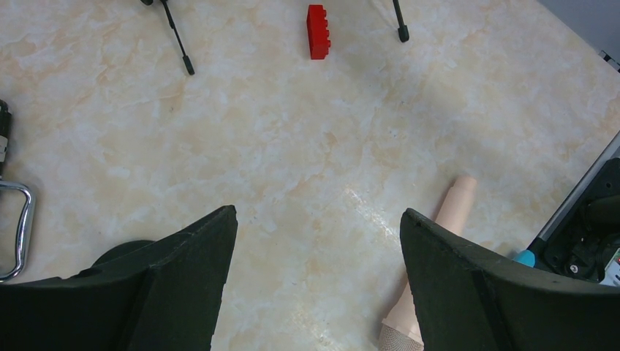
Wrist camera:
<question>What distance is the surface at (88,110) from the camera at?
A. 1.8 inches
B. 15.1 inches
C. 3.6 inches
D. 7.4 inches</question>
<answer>B</answer>
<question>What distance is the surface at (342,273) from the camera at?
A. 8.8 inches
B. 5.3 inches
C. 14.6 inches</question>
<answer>C</answer>
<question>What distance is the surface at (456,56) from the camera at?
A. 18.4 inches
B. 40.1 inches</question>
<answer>A</answer>
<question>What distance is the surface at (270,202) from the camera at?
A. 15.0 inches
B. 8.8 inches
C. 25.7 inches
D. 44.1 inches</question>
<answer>A</answer>
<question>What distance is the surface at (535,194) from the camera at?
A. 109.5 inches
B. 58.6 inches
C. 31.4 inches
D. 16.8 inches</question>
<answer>D</answer>
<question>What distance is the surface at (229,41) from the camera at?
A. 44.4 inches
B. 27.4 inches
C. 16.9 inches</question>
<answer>C</answer>
